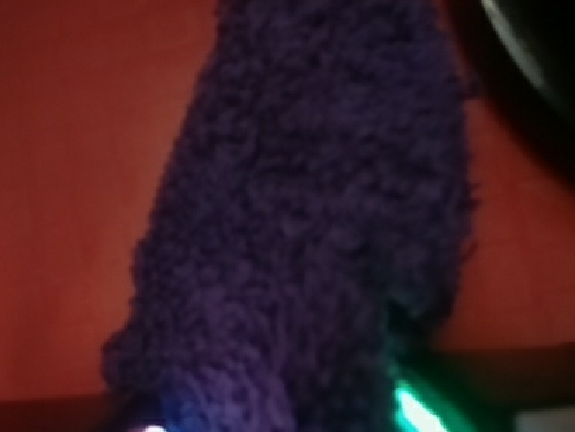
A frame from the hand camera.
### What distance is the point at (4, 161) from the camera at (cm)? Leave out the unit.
6.9

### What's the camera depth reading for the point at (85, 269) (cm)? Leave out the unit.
6.6

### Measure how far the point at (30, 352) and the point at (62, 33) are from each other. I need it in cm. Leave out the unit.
4.9

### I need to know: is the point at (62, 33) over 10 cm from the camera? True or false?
False

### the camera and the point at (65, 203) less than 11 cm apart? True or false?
True

